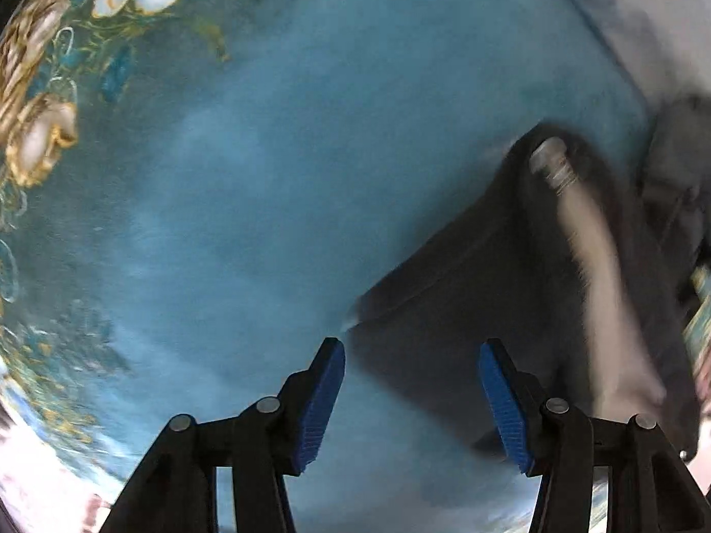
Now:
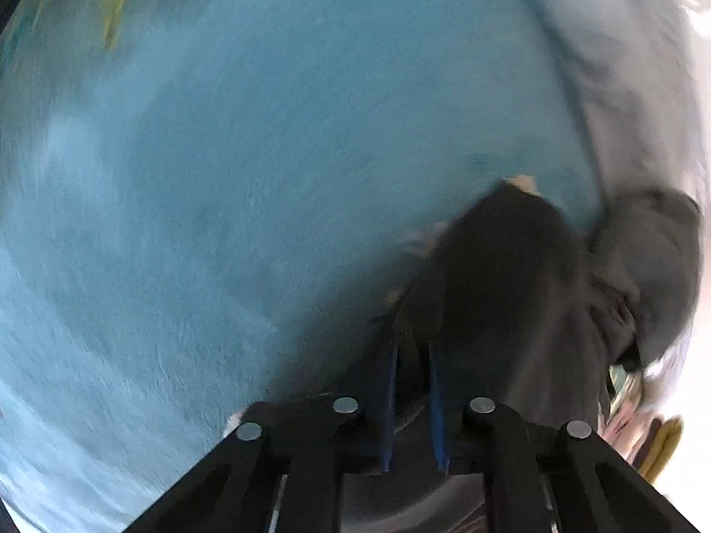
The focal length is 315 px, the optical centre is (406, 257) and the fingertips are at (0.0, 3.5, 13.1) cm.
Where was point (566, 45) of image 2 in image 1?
out of view
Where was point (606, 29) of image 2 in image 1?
out of view
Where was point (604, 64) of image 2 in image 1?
out of view
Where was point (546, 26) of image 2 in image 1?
out of view
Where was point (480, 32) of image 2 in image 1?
out of view
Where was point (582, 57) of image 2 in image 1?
out of view
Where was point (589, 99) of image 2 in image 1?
[607, 27]
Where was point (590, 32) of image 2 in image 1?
out of view
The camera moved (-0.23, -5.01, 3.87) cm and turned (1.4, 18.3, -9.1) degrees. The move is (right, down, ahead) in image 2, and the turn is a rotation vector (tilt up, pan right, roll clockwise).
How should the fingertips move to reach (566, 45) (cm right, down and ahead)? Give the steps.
In image 1: out of view, so can't triangulate
Estimated depth ≈ 19.1 cm
Right of the camera ≈ 13.2 cm
Down from the camera ≈ -17.7 cm
From the fingertips = (right, down, depth) - fingertips = (13.2, -17.7, 19.1) - (0.0, 3.5, 13.1) = (13.2, -21.2, 6.0) cm
Between the fingers? no
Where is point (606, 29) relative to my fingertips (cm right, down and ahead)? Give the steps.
In image 1: out of view, so can't triangulate
Estimated depth ≈ 15.9 cm
Right of the camera ≈ 15.7 cm
Down from the camera ≈ -17.9 cm
From the fingertips = (right, down, depth) - fingertips = (15.7, -17.9, 15.9) - (0.0, 3.5, 13.1) = (15.7, -21.4, 2.8) cm
Between the fingers? no
